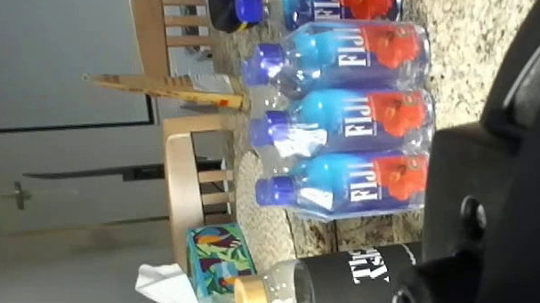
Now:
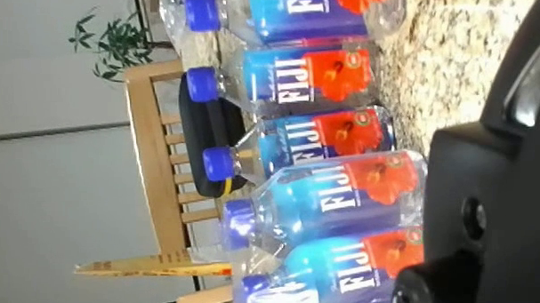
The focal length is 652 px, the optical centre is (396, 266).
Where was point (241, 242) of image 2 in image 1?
[263, 80]
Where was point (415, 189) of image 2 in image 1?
[414, 59]
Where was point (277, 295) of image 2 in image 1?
[293, 130]
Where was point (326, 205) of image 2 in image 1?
[342, 61]
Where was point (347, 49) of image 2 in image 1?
out of view
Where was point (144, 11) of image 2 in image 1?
out of view
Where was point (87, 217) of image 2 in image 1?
[38, 18]
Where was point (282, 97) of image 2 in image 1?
out of view
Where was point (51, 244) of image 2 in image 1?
out of view
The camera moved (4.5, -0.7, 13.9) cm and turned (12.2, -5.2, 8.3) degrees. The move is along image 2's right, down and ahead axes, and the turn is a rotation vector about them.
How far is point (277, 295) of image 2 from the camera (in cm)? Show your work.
In image 1: (293, 130)
Lens distortion: small
Corrected for the turn = (293, 130) rotated by (-12.2, 5.2, -8.3) degrees = (346, 283)
Shift in x = 346 − 277 = 69 px
Pixels from centre = 346 − 396 = -50 px
Depth = (focal length × move right − pixels from centre × move ahead) ÷ shift = (652 × 4.5 − (-50) × 13.9) ÷ 69 = (2934 − (-695)) ÷ 69 = 3629 ÷ 69 = 52.6 cm
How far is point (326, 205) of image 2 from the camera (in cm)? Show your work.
In image 1: (342, 61)
Lens distortion: small
Corrected for the turn = (342, 61) rotated by (-12.2, 5.2, -8.3) degrees = (384, 211)
Shift in x = 384 − 326 = 58 px
Pixels from centre = 384 − 396 = -12 px
Depth = (focal length × move right − pixels from centre × move ahead) ÷ shift = (652 × 4.5 − (-12) × 13.9) ÷ 58 = (2934 − (-166.8)) ÷ 58 = 3100.8 ÷ 58 = 53.5 cm
